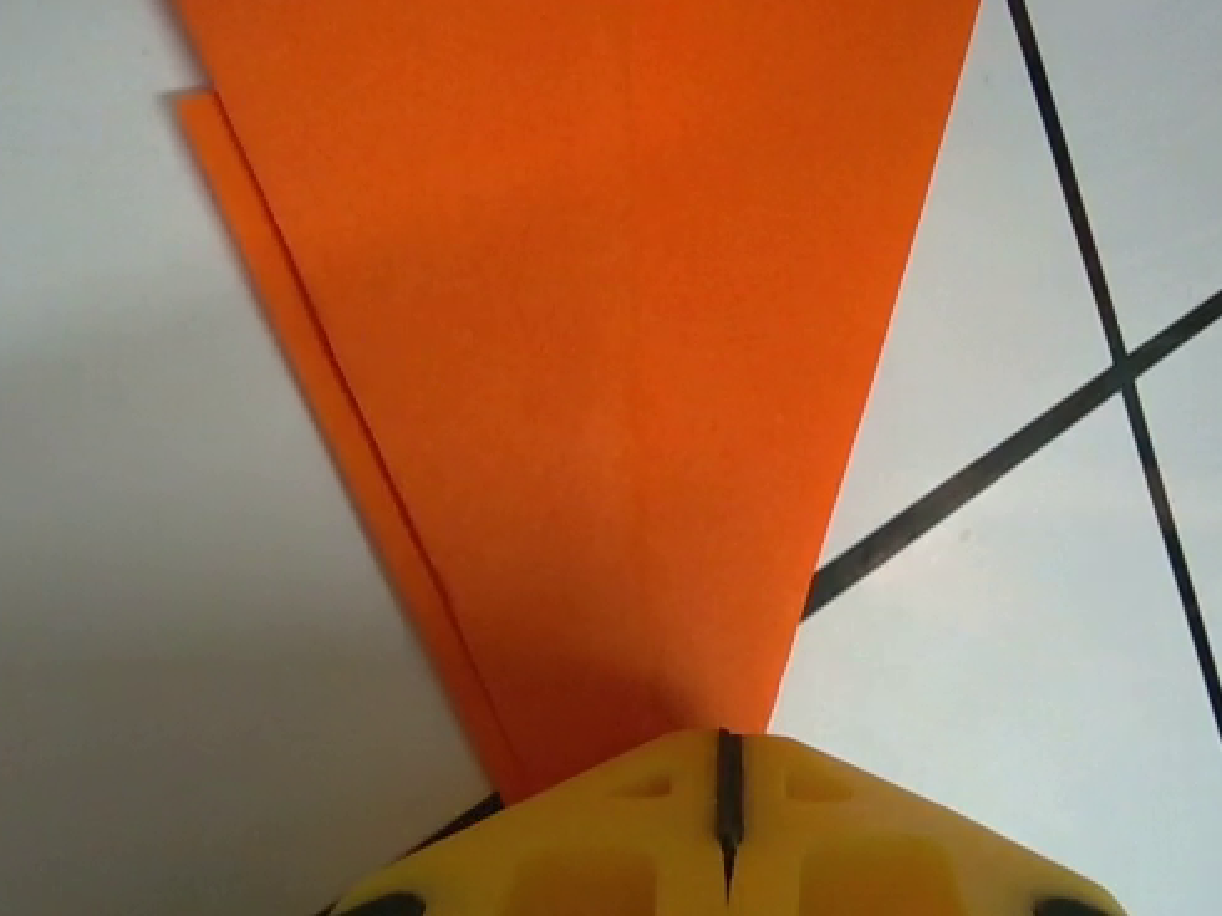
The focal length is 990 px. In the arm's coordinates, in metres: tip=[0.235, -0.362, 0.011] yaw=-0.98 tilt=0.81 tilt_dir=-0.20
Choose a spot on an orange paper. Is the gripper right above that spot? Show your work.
Orange paper: at (583, 100)
Going straight down, the gripper lands at: (700, 776)
Error right in the image ≈ -0.014 m
Error up in the image ≈ 0.065 m
Image right, in the arm's axes = (cos(yaw), sin(yaw)) = (cos(-0.98), sin(-0.98)) = (0.557, -0.830)
Image up, in the arm's axes = (-sin(yaw), cos(yaw)) = (0.830, 0.557)
Move = error right × image right + error up × image up = -0.014 × (0.557, -0.830) + 0.065 × (0.830, 0.557) = (0.046, 0.048) m
Target = tip + move = (0.235, -0.362) + (0.046, 0.048) = (0.281, -0.314) m
Length of the move = √(0.046² + 0.048²) = 0.066 m
Lined up (within 0.02 m)? 0.066 ≥ 0.02, so no
